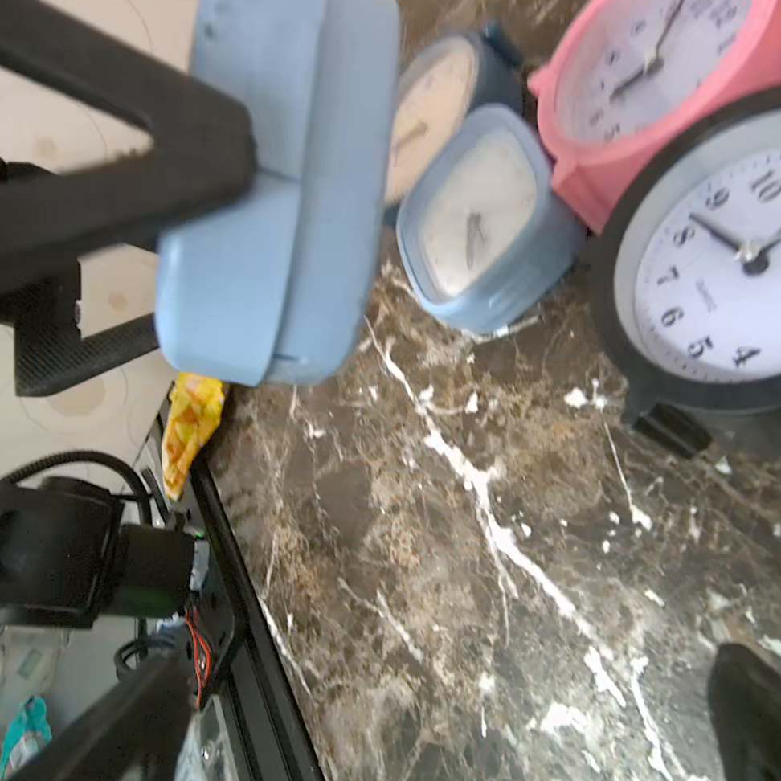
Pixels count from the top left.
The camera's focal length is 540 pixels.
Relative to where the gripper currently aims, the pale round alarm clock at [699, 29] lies 4.0 inches to the right and 4.1 inches up.
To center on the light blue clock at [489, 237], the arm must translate right.
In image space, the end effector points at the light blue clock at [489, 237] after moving up.
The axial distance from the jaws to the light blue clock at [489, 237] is 7.9 inches.
